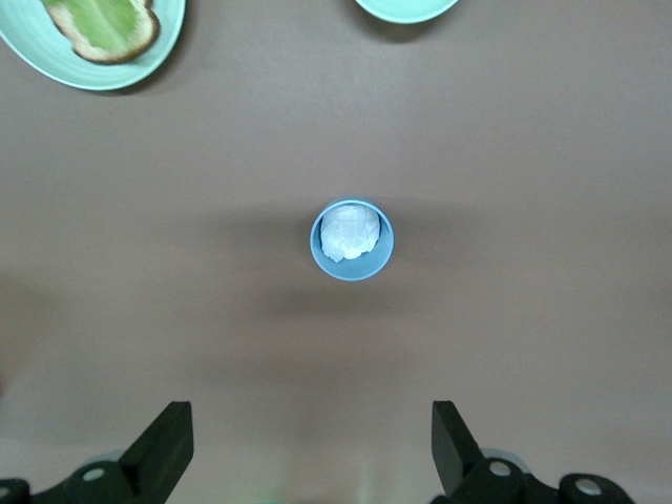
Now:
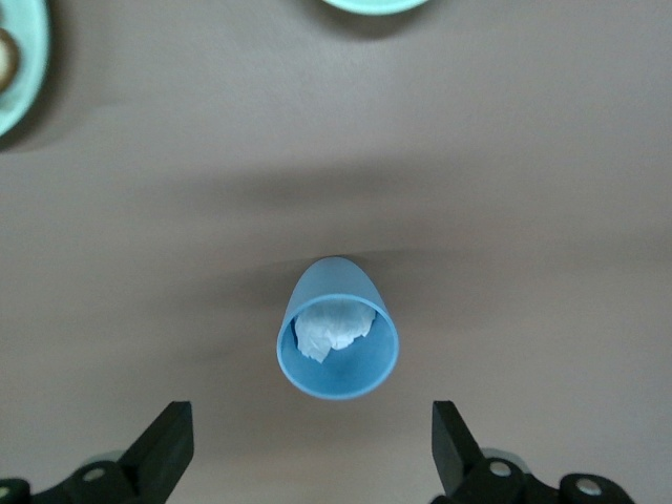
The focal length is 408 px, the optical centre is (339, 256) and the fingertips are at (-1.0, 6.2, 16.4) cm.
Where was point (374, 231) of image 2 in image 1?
[386, 181]
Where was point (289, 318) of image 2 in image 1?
[318, 219]
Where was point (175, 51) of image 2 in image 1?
[261, 37]
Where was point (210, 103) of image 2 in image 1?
[279, 74]
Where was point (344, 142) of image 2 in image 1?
[370, 113]
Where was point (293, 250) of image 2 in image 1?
[323, 189]
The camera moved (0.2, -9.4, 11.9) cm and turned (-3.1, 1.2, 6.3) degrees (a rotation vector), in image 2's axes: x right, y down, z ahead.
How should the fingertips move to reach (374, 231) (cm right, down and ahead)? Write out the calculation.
Match in image 1: (386, 181)
Lens distortion: small
Corrected for the turn = (386, 181) rotated by (3.1, -1.2, -6.3) degrees = (368, 154)
Disparity in y = 154 − 231 = -77 px
Pixels from centre = 154 − 256 = -102 px
Depth = (focal length × move down − pixels from centre × move ahead) ÷ disparity = (408 × (-9.4) − (-102) × 11.9) ÷ (-77) = (-3835.2 − (-1213.8)) ÷ (-77) = -2621.4 ÷ (-77) = 34.0 cm
Right of the camera = (x − centre x) × depth ÷ focal length = (374 − 339) × 34.0 ÷ 408 = 2.9 cm
Down from the camera = (y − centre y) × depth ÷ focal length = (231 − 256) × 34.0 ÷ 408 = -2.1 cm
Offset = (right, down, depth) − fingertips = (2.9, -2.1, 34.0) − (-1.0, 6.2, 16.4) = (3.9, -8.3, 17.6) cm
Between the fingers? no
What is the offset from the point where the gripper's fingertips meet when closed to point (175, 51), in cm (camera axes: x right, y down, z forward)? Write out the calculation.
Match in image 1: (261, 37)
Lens distortion: small
Corrected for the turn = (261, 37) rotated by (3.1, -1.2, -6.3) degrees = (224, 17)
Disparity in x = 224 − 175 = 49 px
Pixels from centre = 224 − 339 = -115 px
Depth = (focal length × move right − pixels from centre × move ahead) ÷ disparity = (408 × 0.2 − (-115) × 11.9) ÷ 49 = (81.6 − (-1368.5)) ÷ 49 = 1450.1 ÷ 49 = 29.6 cm
Right of the camera ≈ -12.0 cm
Down from the camera ≈ -15.0 cm
Offset = (right, down, depth) − fingertips = (-12.0, -15.0, 29.6) − (-1.0, 6.2, 16.4) = (-11.0, -21.2, 13.2) cm
Between the fingers? no
